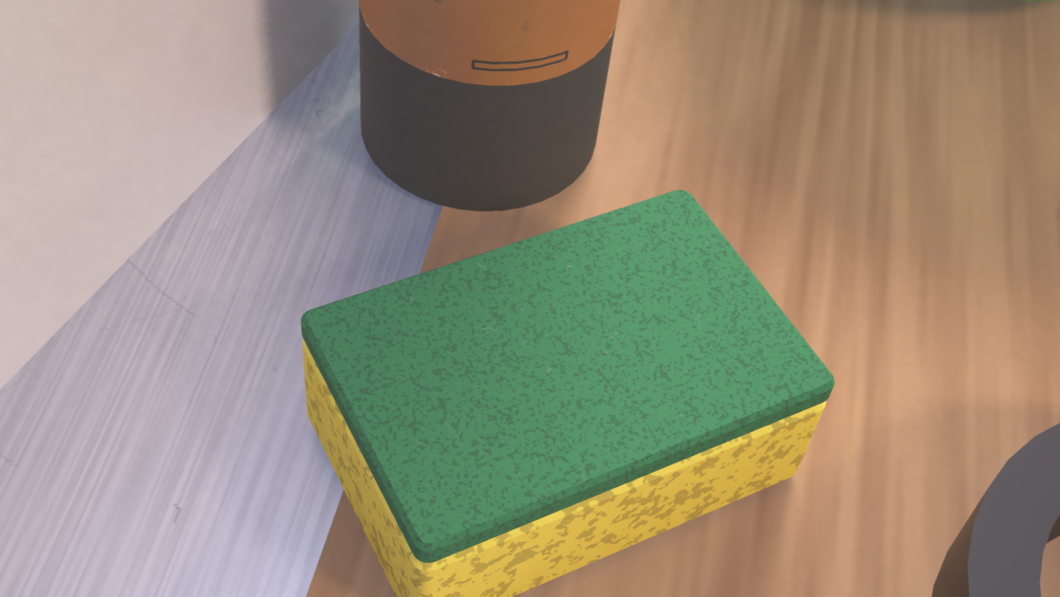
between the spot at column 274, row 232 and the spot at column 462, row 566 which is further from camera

the spot at column 274, row 232

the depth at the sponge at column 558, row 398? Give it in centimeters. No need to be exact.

approx. 25 centimeters

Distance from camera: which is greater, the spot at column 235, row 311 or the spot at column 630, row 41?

the spot at column 630, row 41

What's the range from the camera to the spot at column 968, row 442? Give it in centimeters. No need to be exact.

approx. 30 centimeters

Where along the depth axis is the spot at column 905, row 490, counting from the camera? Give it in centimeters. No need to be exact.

approx. 29 centimeters

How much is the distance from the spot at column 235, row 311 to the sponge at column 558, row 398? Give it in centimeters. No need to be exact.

approx. 9 centimeters

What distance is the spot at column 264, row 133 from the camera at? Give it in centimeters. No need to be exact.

approx. 34 centimeters

